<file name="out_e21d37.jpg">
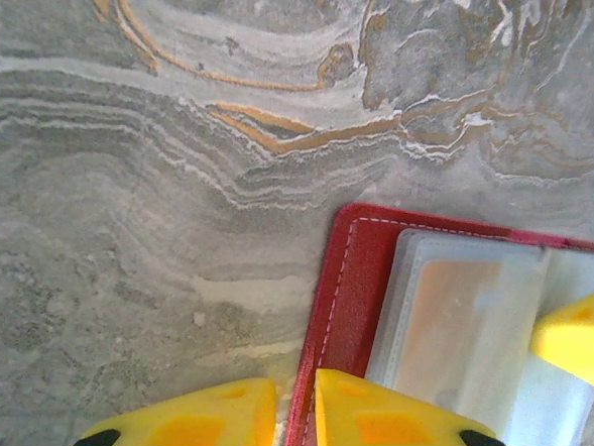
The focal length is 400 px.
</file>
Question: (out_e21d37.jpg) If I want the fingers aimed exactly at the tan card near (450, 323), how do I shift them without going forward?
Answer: 4.4 cm to the right, 0.5 cm up.

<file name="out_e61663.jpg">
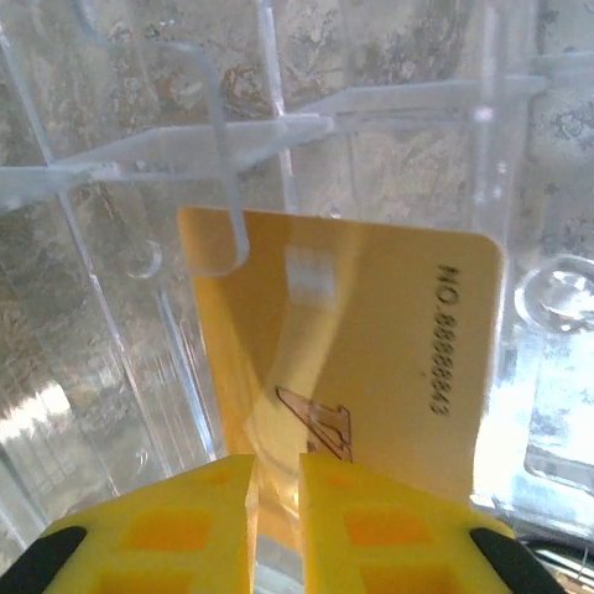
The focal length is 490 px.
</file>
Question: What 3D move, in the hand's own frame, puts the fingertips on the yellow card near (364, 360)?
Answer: 1.3 cm to the right, 3.0 cm up, 0.4 cm back.

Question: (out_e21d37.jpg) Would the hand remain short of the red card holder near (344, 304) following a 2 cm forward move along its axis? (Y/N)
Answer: N.

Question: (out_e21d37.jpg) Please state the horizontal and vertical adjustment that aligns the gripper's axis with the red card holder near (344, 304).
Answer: 1.3 cm to the right, 1.8 cm up.

